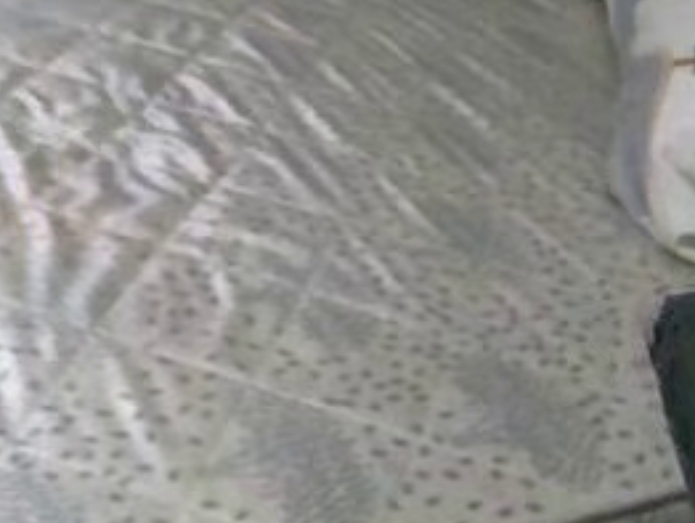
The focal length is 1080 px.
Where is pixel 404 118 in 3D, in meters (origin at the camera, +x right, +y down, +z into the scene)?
(0.047, -0.122, 0.935)

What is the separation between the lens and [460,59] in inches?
41.96

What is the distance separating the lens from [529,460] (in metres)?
0.624

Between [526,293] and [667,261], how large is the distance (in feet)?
0.461

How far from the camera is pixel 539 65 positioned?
3.609ft

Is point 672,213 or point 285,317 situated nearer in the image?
point 285,317

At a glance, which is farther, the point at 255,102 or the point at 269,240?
the point at 255,102

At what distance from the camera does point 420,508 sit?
0.575 metres

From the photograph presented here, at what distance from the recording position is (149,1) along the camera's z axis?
1.039 m

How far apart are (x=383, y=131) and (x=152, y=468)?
0.434 m

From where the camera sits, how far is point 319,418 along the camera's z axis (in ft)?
2.010

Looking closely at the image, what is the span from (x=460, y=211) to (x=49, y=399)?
368 millimetres

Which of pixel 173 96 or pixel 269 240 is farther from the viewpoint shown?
pixel 173 96

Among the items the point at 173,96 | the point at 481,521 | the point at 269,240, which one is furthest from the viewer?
the point at 173,96

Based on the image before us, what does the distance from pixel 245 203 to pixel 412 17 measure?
44.0 centimetres

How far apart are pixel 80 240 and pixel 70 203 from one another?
0.043 m

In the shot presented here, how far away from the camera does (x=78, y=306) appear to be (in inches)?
25.34

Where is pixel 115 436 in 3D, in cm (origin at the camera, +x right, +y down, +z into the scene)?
(-12.3, 9.3, 56.5)

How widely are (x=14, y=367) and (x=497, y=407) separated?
28.2 centimetres

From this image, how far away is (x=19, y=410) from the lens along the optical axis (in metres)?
0.565

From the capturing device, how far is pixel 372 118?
923 millimetres

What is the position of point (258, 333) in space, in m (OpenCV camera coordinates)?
(-0.055, 0.044, 0.659)

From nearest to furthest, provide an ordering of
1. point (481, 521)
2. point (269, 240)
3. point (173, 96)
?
point (481, 521)
point (269, 240)
point (173, 96)
